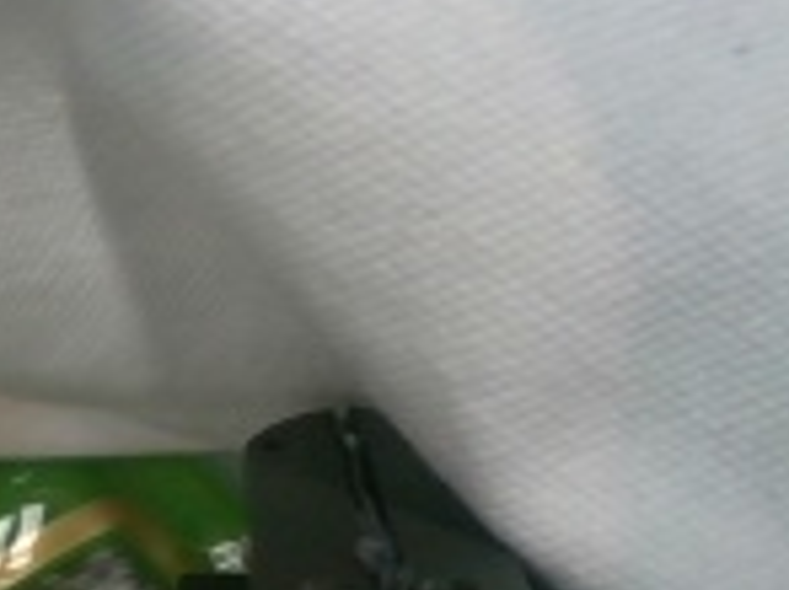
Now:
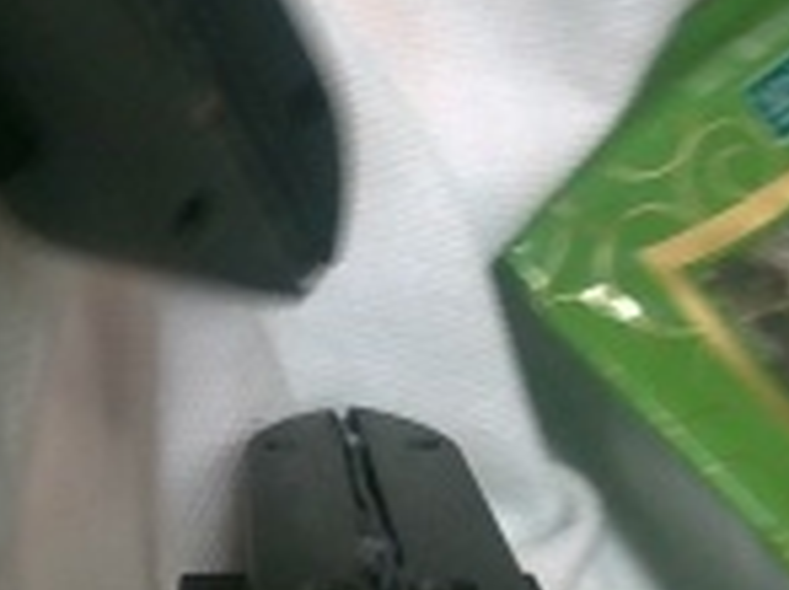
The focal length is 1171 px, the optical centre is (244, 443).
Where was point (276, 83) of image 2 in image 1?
moved
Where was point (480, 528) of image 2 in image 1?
on the gripper
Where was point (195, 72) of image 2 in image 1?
moved
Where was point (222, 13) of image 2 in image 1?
moved
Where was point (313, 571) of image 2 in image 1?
on the gripper
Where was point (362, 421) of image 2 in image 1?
on the gripper
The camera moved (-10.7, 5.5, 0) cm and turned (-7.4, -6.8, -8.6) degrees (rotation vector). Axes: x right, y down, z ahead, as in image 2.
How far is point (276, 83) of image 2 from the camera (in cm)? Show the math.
Match in image 1: it moved, so can't triangulate
Depth ≈ 7.3 cm
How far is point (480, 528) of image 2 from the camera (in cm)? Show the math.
Match in image 1: it moves with the camera, so can't triangulate
Depth ≈ 7.3 cm
